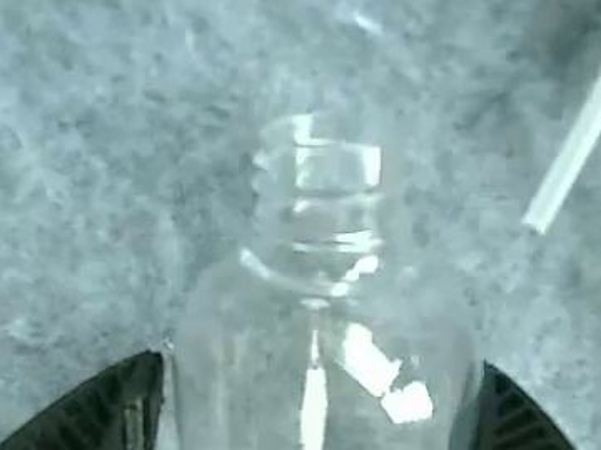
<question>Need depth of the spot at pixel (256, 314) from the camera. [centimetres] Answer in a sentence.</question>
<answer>The depth of the spot at pixel (256, 314) is 11.4 cm.</answer>
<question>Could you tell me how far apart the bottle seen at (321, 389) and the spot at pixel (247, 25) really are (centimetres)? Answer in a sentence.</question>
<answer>As the crow flies, the bottle seen at (321, 389) to the spot at pixel (247, 25) is 5.6 cm.</answer>
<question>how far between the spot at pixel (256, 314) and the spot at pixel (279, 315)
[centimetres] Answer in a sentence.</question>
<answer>Measured point to point, the spot at pixel (256, 314) and the spot at pixel (279, 315) are 0.4 cm apart.</answer>
